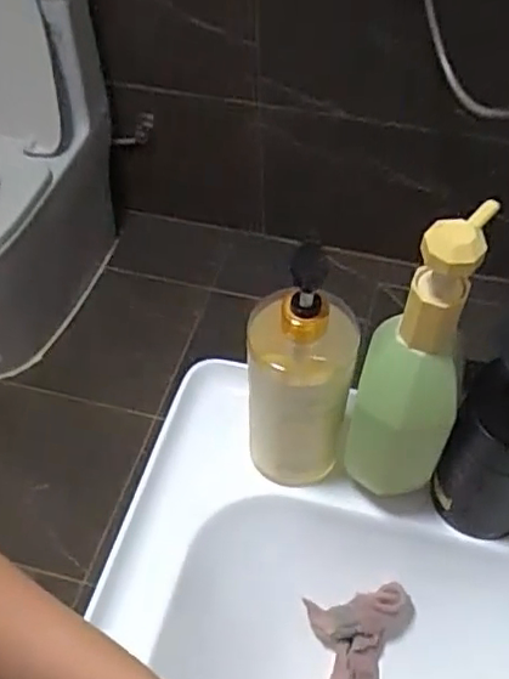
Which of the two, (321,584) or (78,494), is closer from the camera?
(321,584)

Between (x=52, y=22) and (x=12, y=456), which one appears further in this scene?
(x=12, y=456)

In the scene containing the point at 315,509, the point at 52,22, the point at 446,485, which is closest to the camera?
the point at 446,485

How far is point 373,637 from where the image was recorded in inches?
22.97

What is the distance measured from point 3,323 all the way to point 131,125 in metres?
0.608

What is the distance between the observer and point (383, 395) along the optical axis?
47.5cm

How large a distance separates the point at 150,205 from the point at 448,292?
173.8 cm

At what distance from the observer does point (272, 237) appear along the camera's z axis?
208.3 cm

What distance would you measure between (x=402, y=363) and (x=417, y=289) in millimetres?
57

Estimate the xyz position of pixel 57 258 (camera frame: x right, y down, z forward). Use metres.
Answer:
(-0.495, -0.197, 1.838)

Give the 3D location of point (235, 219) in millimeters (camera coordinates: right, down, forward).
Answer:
(-54, -327, 2051)

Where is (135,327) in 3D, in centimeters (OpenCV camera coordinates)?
(-31.9, -2.5, 192.8)

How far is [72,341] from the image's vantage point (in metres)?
1.859

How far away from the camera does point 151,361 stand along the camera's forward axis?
1.878m

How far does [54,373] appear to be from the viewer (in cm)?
176.5

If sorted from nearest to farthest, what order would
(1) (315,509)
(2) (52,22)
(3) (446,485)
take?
(3) (446,485)
(1) (315,509)
(2) (52,22)

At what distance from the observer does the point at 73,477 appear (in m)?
1.705

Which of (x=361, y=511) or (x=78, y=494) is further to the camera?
(x=78, y=494)

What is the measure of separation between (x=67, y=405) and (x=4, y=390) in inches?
5.98

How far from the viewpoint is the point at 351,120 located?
68.42 inches

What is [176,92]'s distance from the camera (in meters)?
1.792

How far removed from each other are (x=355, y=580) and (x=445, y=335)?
277mm

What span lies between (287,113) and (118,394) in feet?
2.592
